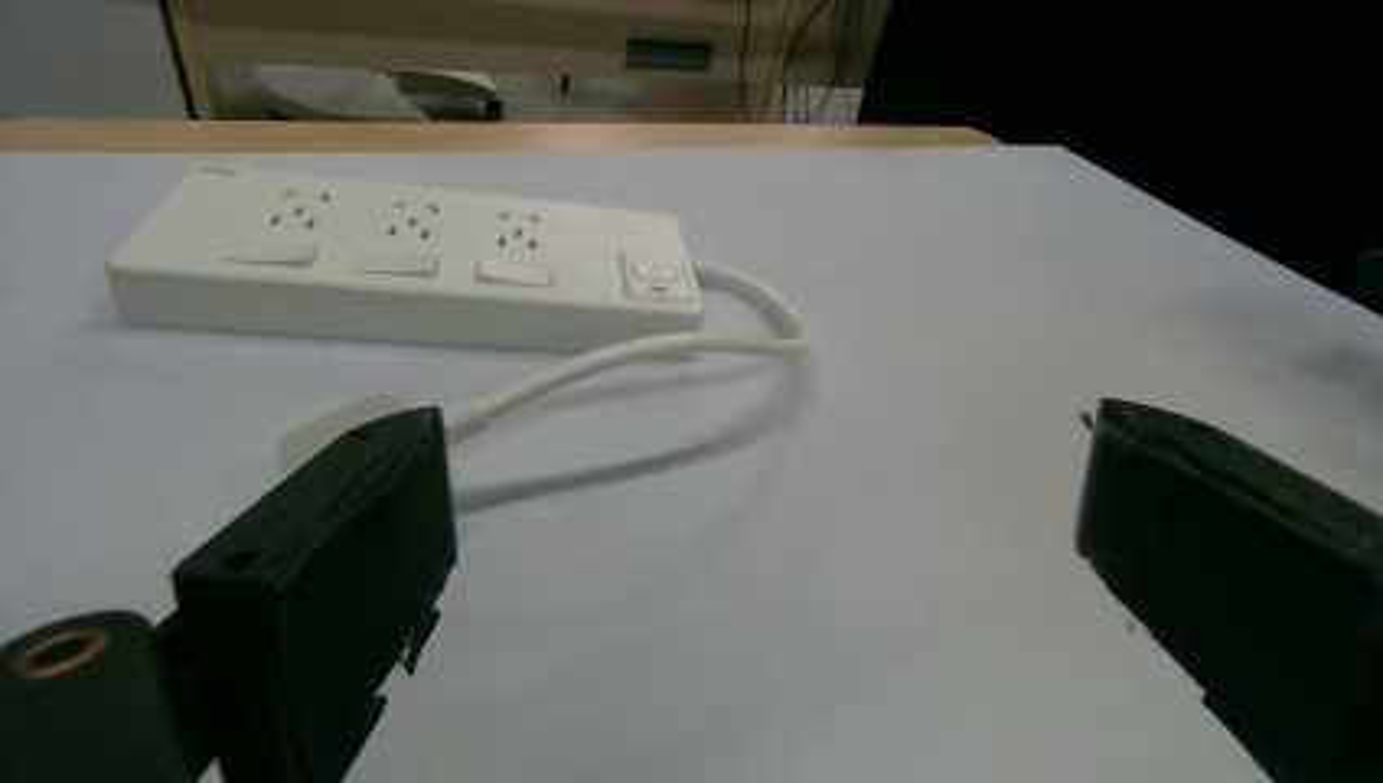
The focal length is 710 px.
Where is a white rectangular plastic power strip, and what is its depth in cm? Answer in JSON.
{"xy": [272, 252], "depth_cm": 26.1}
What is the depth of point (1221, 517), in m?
0.071
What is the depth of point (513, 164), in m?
0.419
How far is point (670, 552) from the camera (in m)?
0.226
